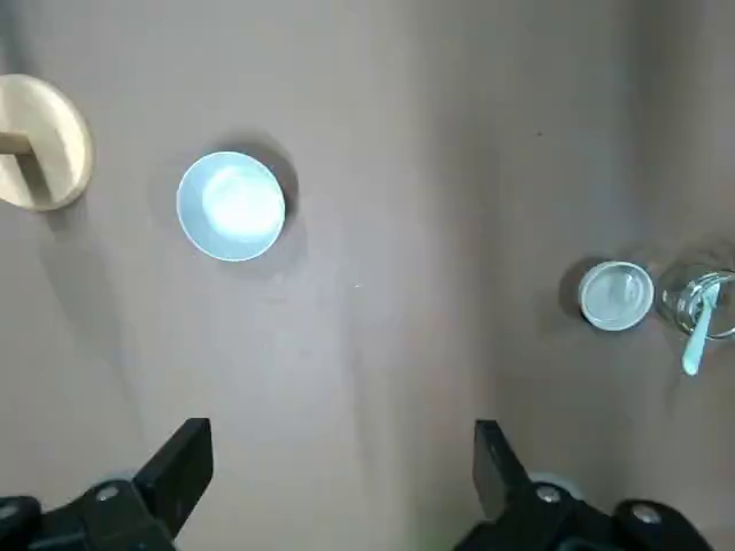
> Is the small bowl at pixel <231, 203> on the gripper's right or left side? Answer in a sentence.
To reach the small bowl at pixel <231, 203>, the hand has to go left.
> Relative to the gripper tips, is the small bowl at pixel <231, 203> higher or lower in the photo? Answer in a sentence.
In the photo, the small bowl at pixel <231, 203> appears higher than the gripper tips.
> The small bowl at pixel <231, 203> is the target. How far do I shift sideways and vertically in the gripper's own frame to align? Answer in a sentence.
To line the gripper up with the small bowl at pixel <231, 203> in its own frame, it should move 16.2 centimetres to the left and 9.5 centimetres up.
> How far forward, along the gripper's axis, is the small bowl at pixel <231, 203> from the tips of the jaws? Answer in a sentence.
Only counting the approach direction, the small bowl at pixel <231, 203> is forward of the fingertip plane by 38.3 centimetres.
